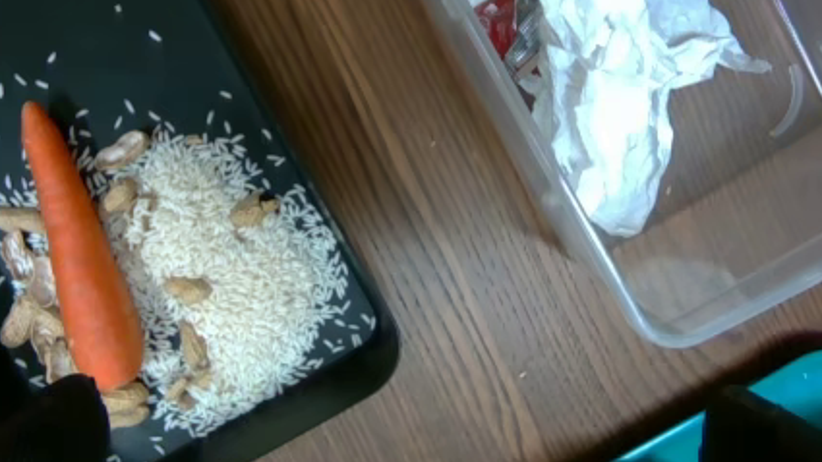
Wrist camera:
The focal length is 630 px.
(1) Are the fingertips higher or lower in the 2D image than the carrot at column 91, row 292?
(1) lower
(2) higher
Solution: (1) lower
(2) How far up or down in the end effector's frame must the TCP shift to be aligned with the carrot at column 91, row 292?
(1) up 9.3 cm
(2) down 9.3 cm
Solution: (2) down 9.3 cm
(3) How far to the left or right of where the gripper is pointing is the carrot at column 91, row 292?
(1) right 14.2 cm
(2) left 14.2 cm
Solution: (2) left 14.2 cm
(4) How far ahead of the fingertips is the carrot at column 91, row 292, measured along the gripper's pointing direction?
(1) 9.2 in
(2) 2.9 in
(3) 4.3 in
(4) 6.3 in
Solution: (4) 6.3 in
